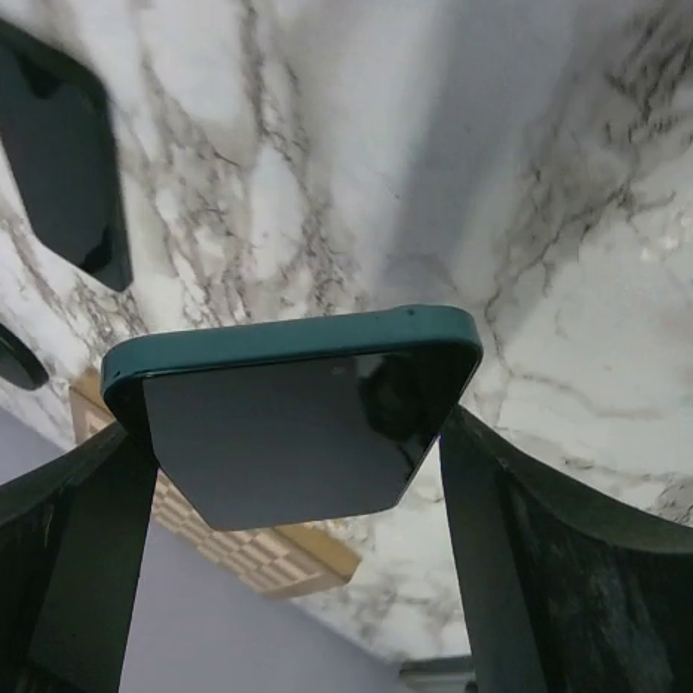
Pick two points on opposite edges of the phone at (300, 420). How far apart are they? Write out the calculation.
Real size ≈ 6.7 cm
Edges: (140, 438), (454, 403)
Size in the image = sqrt((454 - 140)^2 + (438 - 403)^2) = 316 px
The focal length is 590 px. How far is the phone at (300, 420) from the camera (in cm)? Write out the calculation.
Depth = focal length * real size / size in the image = 590 * 6.7 / 316 = 12.5 cm
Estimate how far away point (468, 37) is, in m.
0.15
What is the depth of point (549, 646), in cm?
7.3
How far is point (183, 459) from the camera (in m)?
0.14
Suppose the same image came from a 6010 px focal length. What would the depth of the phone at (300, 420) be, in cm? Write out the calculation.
Depth = focal length * real size / size in the image = 6010 * 6.7 / 316 = 127.4 cm
